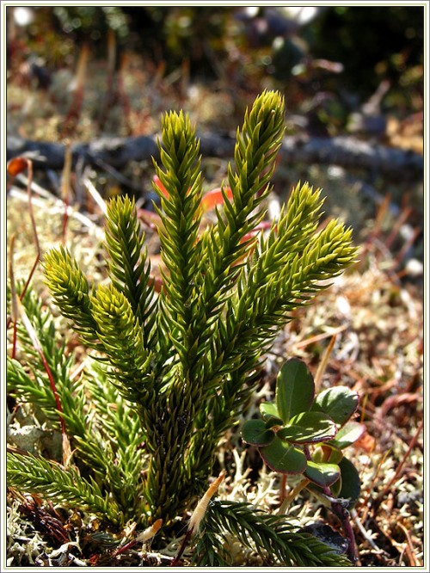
Verify: the spot at pixel <262, 170> has smaller depth from the camera than the red plant stem at <32, 223>.
yes
I want to know how far the red plant stem at <32, 223> is from the clubmoss plant at <184, 332>. Roughly is fine. Write numbers in words.
six centimetres
Need the farther of the spot at pixel <132, 169> and the spot at pixel <63, 294> from the camera.
the spot at pixel <132, 169>
what is distance of the clubmoss plant at <184, 332> to the camera
Roughly is fine. Write numbers in words.
sixteen centimetres
Distance of the spot at pixel <179, 380> from the lens? Roughly is fine. Write numbers in words.
seventeen centimetres
Measure how far the spot at pixel <262, 170> and the spot at pixel <63, 294> are from each other. Roughly is fine. Write numbers in words.
four centimetres
For the log: distance between the spot at pixel <132, 169> and the spot at pixel <179, 380>? Roughly is fine. Write numbers in words.
fourteen centimetres
